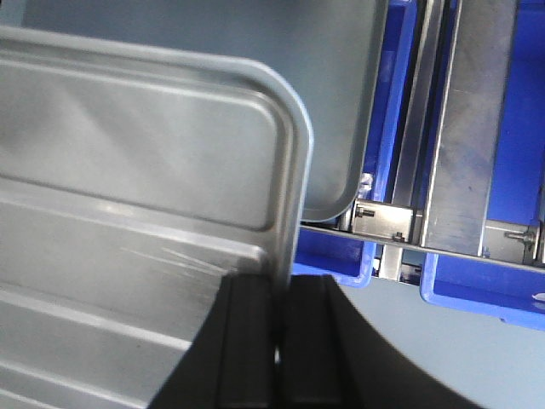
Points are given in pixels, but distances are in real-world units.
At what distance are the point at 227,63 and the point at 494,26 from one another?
232mm

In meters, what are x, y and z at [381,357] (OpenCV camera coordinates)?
(0.020, 0.030, 0.076)

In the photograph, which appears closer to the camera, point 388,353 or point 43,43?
point 388,353

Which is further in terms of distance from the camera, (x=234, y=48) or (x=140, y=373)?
(x=234, y=48)

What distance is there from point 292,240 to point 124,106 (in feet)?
0.215

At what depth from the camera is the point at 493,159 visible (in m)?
0.270

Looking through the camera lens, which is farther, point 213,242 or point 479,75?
point 479,75

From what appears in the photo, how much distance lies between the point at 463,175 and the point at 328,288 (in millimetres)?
204

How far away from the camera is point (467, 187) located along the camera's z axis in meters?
0.273

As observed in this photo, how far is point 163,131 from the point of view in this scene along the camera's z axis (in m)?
0.129

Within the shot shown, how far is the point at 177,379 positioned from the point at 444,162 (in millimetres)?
247

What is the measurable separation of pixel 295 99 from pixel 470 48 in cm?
21.2

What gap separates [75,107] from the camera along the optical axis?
0.443 ft

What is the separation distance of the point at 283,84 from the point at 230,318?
0.204 ft

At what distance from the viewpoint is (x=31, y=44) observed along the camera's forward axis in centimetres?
12.9

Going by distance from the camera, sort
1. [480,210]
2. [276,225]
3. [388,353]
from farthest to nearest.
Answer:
[480,210] > [276,225] > [388,353]

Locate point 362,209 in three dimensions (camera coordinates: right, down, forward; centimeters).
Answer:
(6.5, 1.3, 30.7)

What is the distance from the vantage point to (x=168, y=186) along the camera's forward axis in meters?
0.132

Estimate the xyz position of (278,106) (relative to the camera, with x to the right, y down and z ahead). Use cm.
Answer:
(0.2, -2.4, 12.1)

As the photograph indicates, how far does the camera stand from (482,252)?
0.277 metres

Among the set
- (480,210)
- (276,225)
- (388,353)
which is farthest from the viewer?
(480,210)

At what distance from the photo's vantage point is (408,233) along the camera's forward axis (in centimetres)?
29.0

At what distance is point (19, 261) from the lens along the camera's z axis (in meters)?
0.155
